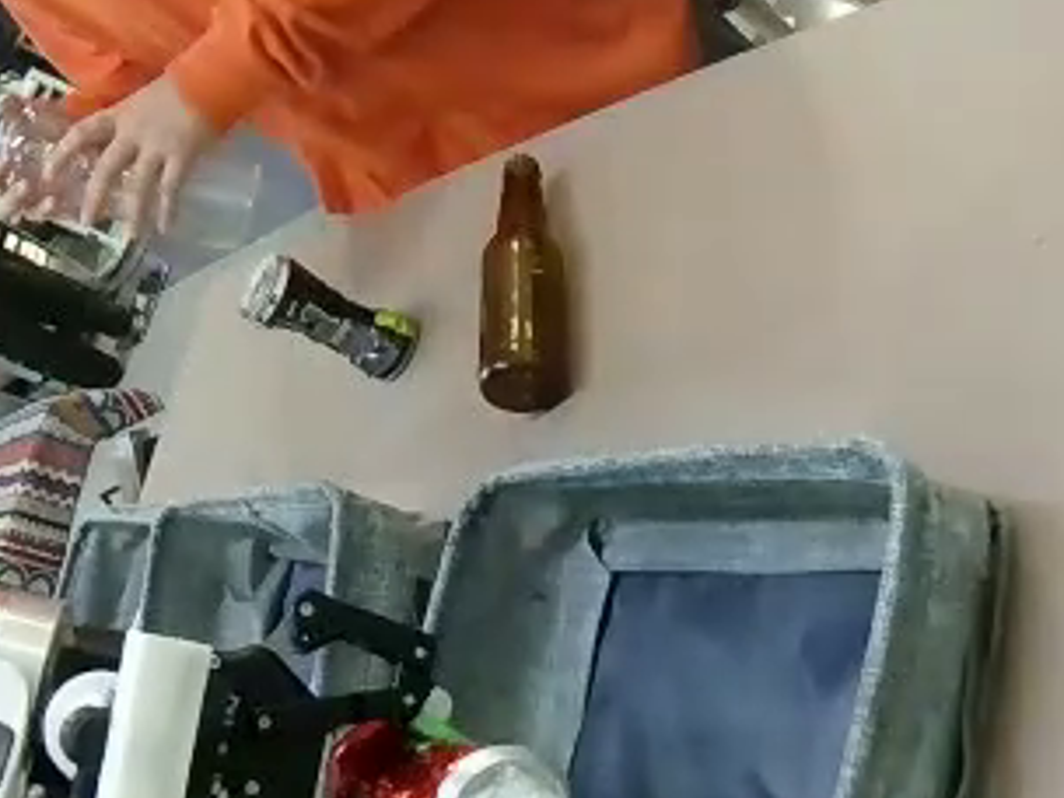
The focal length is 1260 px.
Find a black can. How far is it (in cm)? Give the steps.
Pixel: (323, 316)
Endpoints: (252, 280), (412, 360)
Apparent span = sqrt((412 - 252)^2 + (360 - 280)^2) = 179 px
Physical span: about 13.9 cm
Distance from the camera = focal length * physical span / apparent span = 1260 * 13.9 / 179 = 97.8 cm
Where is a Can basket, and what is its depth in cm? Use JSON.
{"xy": [936, 533], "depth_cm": 43.9}
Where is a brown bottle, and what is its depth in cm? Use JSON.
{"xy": [523, 281], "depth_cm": 78.2}
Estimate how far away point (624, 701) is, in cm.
63.4
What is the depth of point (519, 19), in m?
0.97
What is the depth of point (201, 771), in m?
0.44
